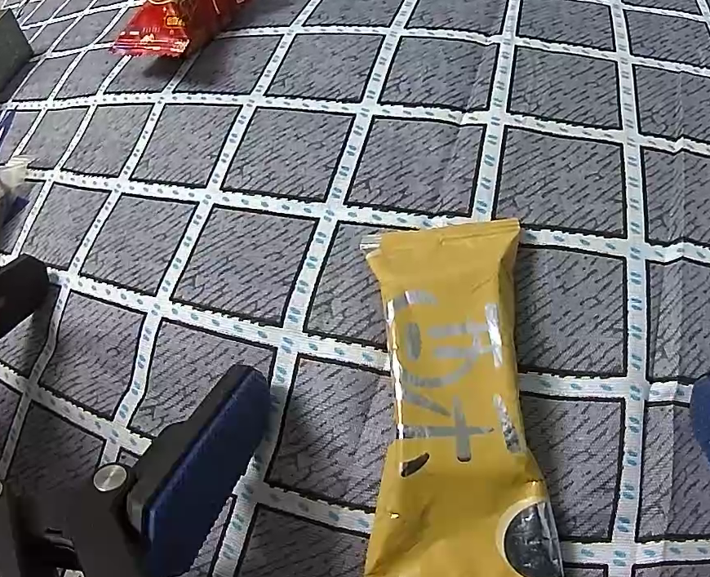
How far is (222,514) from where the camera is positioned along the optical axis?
0.109 metres

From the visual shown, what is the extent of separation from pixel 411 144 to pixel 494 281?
54 mm

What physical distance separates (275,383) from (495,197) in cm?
7.6

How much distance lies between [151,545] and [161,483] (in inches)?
0.45

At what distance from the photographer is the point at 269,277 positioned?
0.135m

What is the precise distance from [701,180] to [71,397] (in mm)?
197

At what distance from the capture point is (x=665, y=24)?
148 mm

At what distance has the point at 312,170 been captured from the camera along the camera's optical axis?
14.8 cm

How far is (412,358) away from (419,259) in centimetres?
2.5

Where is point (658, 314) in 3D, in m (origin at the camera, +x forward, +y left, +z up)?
(0.107, -0.073, -0.008)

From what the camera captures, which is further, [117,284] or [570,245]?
[117,284]

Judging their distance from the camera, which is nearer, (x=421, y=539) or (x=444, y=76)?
(x=421, y=539)

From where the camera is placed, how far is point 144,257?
14.8 centimetres

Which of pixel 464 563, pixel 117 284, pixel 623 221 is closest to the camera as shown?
pixel 464 563

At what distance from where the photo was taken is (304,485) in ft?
0.357

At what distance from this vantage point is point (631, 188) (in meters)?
0.124

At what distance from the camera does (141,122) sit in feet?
0.582

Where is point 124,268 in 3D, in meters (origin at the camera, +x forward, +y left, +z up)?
(0.148, 0.073, 0.004)

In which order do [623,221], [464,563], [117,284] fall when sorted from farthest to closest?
1. [117,284]
2. [623,221]
3. [464,563]

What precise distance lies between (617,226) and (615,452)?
2.38 inches

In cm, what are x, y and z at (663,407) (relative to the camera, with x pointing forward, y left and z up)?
(9.8, -6.9, -3.0)

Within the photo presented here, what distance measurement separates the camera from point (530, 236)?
124 mm
